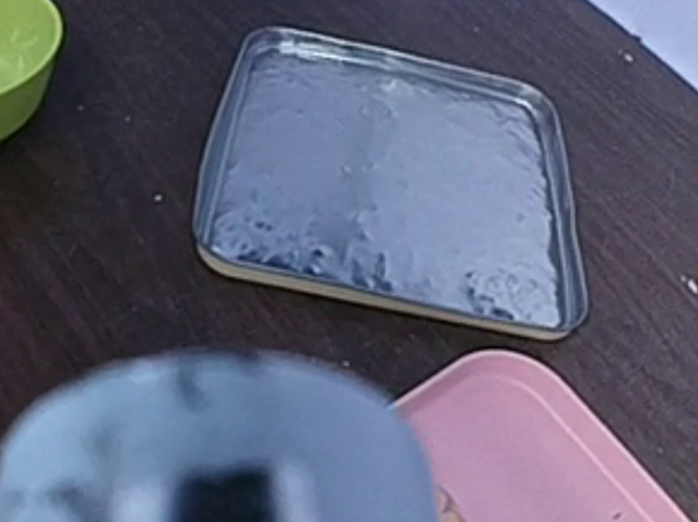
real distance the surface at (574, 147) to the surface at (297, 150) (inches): 6.8
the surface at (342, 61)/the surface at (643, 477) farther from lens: surface at (342, 61)
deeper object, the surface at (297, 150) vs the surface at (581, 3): surface at (581, 3)
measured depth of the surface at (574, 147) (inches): 18.6
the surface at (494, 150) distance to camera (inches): 17.4
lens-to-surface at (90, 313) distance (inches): 12.7
